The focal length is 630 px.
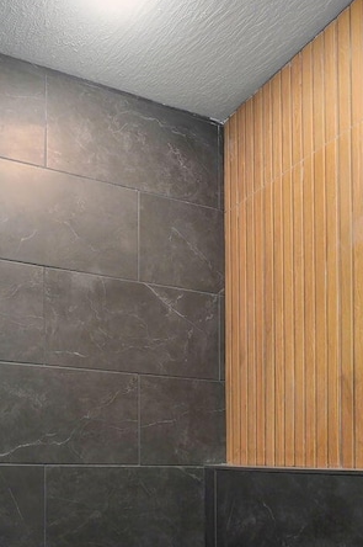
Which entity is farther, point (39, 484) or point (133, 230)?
point (133, 230)

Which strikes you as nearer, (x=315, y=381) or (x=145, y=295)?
(x=315, y=381)

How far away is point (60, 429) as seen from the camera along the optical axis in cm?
192

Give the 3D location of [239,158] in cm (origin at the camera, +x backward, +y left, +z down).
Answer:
(-237, -20, -39)

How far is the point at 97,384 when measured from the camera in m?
2.01

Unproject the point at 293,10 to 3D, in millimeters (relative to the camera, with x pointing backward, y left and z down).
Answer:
(-1974, -311, -721)

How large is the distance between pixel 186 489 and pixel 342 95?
1303 mm

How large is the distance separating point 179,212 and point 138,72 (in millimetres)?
467

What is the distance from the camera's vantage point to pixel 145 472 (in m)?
2.03

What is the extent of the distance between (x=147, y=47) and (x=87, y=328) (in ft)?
2.89

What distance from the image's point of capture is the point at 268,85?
2270 millimetres

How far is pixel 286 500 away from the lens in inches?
68.9

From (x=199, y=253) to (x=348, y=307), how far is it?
0.72m

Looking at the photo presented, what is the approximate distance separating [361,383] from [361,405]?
0.06 m

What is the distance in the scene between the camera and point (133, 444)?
2028 mm

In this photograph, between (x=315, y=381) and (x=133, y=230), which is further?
(x=133, y=230)

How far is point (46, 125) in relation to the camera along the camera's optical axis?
2.14 m

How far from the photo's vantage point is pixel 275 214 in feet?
6.93

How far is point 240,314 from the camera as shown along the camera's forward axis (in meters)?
2.22

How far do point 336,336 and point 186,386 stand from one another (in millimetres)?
616

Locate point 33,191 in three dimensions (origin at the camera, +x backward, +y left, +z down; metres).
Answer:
(-2.06, 0.47, -0.25)
